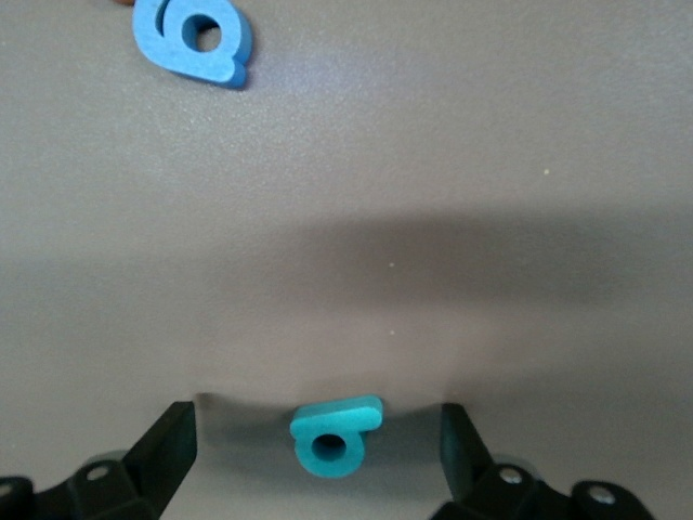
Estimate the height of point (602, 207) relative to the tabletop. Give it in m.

~0.000 m

